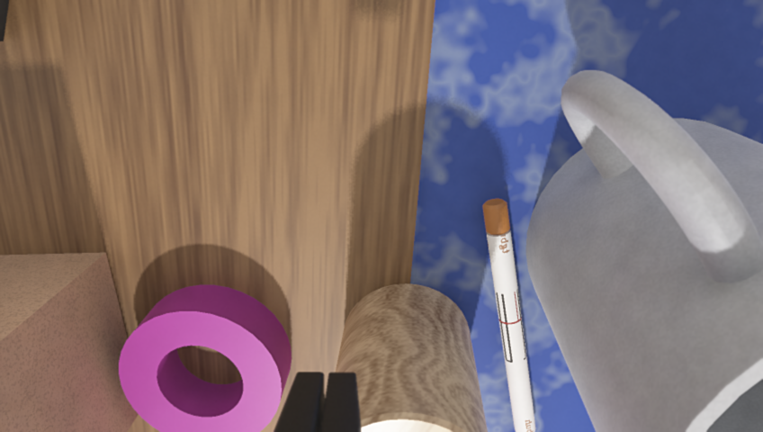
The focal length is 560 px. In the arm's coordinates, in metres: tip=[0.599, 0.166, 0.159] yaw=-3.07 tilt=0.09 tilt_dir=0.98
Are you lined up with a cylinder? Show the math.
Cylinder: at (412, 362)
Where the gripper would land: (359, 241)
Offset right in the image ≈ 0.019 m
Offset up in the image ≈ -0.015 m
Image right, in the arm's axes = (cos(yaw), sin(yaw)) = (cos(-3.07), sin(-3.07)) = (-0.997, -0.072)
Image up, in the arm's axes = (-sin(yaw), cos(yaw)) = (0.072, -0.997)
Move = offset right * image right + offset up * image up = 0.019 * (-0.997, -0.072) + (-0.015) * (0.072, -0.997) = (-0.020, 0.014) m
New position = tip + move = (0.599, 0.166) + (-0.020, 0.014) = (0.579, 0.180) m
Length of the move = sqrt((-0.020)^2 + 0.014^2) = 0.024 m
Lined up (within 0.02 m)? 0.024 >= 0.02, so no
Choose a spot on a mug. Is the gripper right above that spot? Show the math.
Mug: at (643, 271)
Where the gripper would land: (359, 241)
Offset right in the image ≈ 0.067 m
Offset up in the image ≈ 0.028 m (as if seen from straight overhead; perspective puts the point's pixel below the landing spot)
Image right, in the arm's axes = (cos(yaw), sin(yaw)) = (cos(-3.07), sin(-3.07)) = (-0.997, -0.072)
Image up, in the arm's axes = (-sin(yaw), cos(yaw)) = (0.072, -0.997)
Move = offset right * image right + offset up * image up = 0.067 * (-0.997, -0.072) + 0.028 * (0.072, -0.997) = (-0.065, -0.033) m
New position = tip + move = (0.599, 0.166) + (-0.065, -0.033) = (0.534, 0.133) m
Length of the move = sqrt((-0.065)^2 + (-0.033)^2) = 0.073 m
Lined up (within 0.02 m)? 0.073 >= 0.02, so no
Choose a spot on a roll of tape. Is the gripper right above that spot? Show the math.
Roll of tape: at (218, 329)
Where the gripper would land: (359, 241)
Offset right in the image ≈ -0.048 m
Offset up in the image ≈ -0.027 m
Image right, in the arm's axes = (cos(yaw), sin(yaw)) = (cos(-3.07), sin(-3.07)) = (-0.997, -0.072)
Image up, in the arm's axes = (-sin(yaw), cos(yaw)) = (0.072, -0.997)
Move = offset right * image right + offset up * image up = -0.048 * (-0.997, -0.072) + (-0.027) * (0.072, -0.997) = (0.046, 0.030) m
New position = tip + move = (0.599, 0.166) + (0.046, 0.030) = (0.645, 0.196) m
Length of the move = sqrt(0.046^2 + 0.030^2) = 0.055 m
Lined up (within 0.02 m)? 0.055 >= 0.02, so no
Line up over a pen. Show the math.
Pen: at (509, 312)
Where the gripper would land: (359, 241)
Offset right in the image ≈ 0.054 m
Offset up in the image ≈ -0.023 m
Image right, in the arm's axes = (cos(yaw), sin(yaw)) = (cos(-3.07), sin(-3.07)) = (-0.997, -0.072)
Image up, in the arm's axes = (-sin(yaw), cos(yaw)) = (0.072, -0.997)
Move = offset right * image right + offset up * image up = 0.054 * (-0.997, -0.072) + (-0.023) * (0.072, -0.997) = (-0.055, 0.019) m
New position = tip + move = (0.599, 0.166) + (-0.055, 0.019) = (0.544, 0.185) m
Length of the move = sqrt((-0.055)^2 + 0.019^2) = 0.058 m
Already lined up (within 0.02 m)? 0.058 >= 0.02, so no
